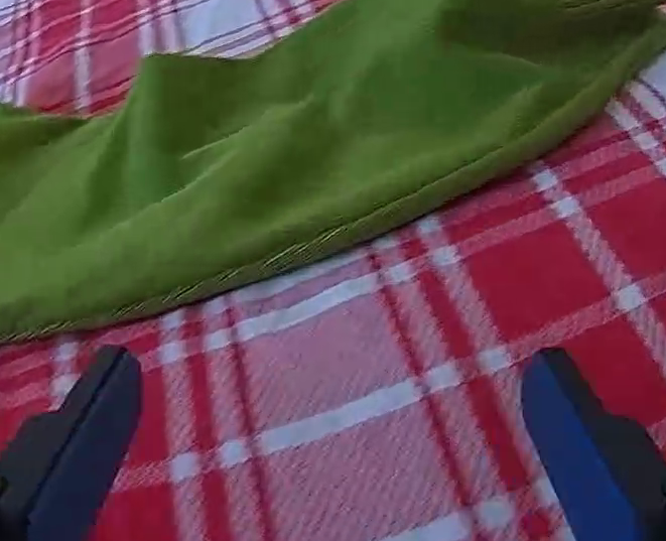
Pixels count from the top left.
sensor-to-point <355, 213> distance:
18.7 cm.
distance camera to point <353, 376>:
15.7 cm.
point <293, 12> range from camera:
29.2 cm.
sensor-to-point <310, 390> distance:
15.7 cm.
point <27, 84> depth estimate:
31.8 cm.
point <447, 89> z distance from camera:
20.3 cm.
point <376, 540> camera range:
12.8 cm.
